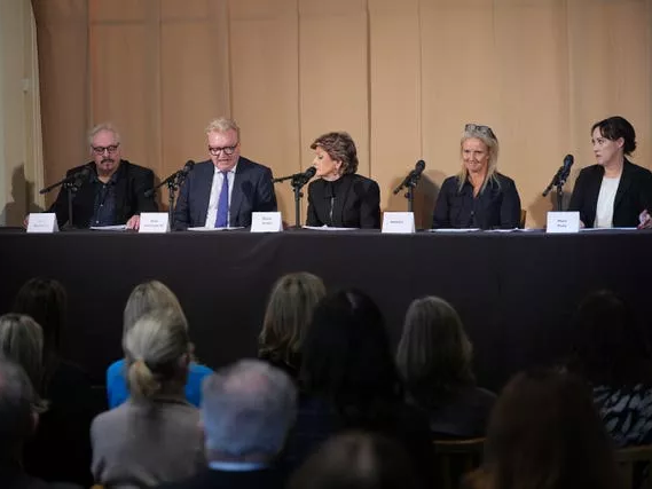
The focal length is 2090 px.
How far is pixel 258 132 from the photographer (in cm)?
1242

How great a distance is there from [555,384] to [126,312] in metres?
3.18

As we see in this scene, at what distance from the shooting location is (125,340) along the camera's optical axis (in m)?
5.22

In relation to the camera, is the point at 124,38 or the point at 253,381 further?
the point at 124,38

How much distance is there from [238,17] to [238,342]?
153 inches

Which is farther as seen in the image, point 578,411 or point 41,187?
point 41,187

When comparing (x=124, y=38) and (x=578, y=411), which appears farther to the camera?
(x=124, y=38)

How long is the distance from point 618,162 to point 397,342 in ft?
5.84

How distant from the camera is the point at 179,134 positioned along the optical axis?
12596 mm

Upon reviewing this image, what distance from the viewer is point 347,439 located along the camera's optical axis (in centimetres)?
280

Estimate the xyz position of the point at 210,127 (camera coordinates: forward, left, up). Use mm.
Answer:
(10209, 565, 571)

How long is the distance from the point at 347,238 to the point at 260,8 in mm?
3901

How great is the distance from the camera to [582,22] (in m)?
11.6

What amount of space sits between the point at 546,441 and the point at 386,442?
0.46 m

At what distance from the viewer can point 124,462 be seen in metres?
4.67

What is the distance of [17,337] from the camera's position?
5.26 metres

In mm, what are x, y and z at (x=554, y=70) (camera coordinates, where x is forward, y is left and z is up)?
(11763, -1283, 980)

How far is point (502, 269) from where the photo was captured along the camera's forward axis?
8517 mm

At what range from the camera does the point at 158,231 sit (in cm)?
906

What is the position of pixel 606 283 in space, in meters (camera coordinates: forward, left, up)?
(8.41, -1.13, -0.16)

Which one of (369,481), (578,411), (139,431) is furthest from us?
(139,431)

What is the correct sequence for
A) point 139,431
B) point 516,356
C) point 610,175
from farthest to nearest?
point 610,175 > point 516,356 > point 139,431

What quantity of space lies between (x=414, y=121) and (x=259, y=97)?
98cm
